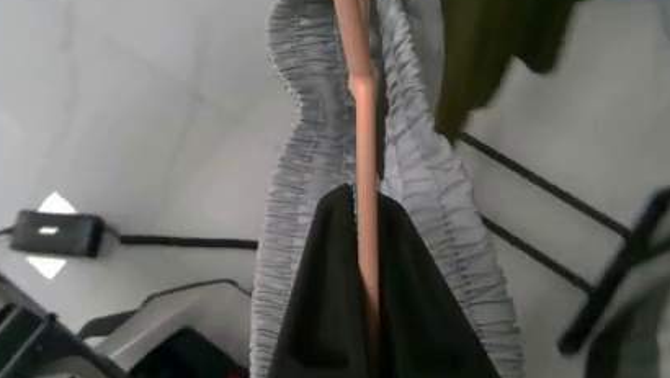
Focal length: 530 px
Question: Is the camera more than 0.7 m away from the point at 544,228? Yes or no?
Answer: Yes.

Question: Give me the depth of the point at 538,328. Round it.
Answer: Looks like 108 cm.

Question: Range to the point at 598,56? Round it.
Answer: The camera is 127 cm from the point at 598,56.

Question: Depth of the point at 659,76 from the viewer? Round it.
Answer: It's about 124 cm away.

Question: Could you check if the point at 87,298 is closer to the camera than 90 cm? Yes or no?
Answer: No.

